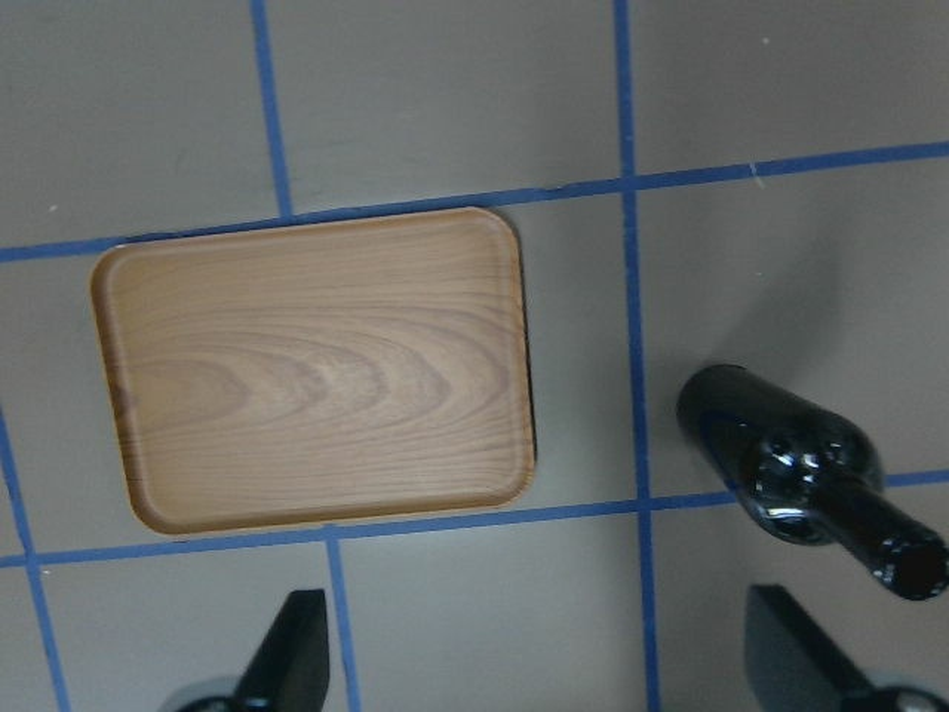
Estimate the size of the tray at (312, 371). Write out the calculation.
Real span ≈ 31.2 cm
Edges: (112, 395), (525, 352)
Span in pixels = √((525 - 112)² + (395 - 352)²) = 415 px
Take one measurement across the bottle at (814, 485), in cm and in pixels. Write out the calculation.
Real span ≈ 7.0 cm
Edges: (788, 540), (847, 420)
Span in pixels = √((847 - 788)² + (540 - 420)²) = 134 px
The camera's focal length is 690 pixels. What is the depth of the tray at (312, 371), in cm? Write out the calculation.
Distance from the camera = focal length · real span / span in pixels = 690 · 31.2 / 415 = 51.9 cm
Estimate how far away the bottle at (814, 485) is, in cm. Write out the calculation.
Distance from the camera = focal length · real span / span in pixels = 690 · 7.0 / 134 = 36.0 cm
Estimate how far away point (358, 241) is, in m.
0.494
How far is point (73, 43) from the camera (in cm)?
47.5
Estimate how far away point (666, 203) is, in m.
0.486
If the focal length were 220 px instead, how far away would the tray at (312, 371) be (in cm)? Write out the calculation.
Distance from the camera = focal length · real span / span in pixels = 220 · 31.2 / 415 = 16.5 cm
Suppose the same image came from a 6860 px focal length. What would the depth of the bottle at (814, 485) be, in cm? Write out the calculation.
Distance from the camera = focal length · real span / span in pixels = 6860 · 7.0 / 134 = 358.4 cm
